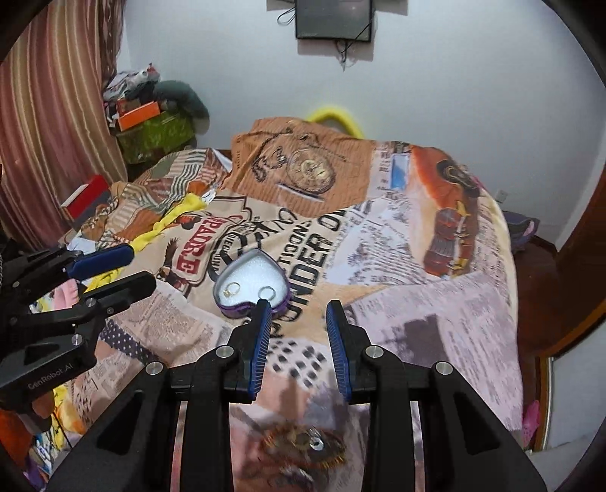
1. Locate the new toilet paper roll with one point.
I don't see the new toilet paper roll anywhere in the frame.
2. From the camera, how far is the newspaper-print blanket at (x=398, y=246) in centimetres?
about 37.6 centimetres
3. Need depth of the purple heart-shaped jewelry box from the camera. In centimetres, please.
about 30.5 centimetres
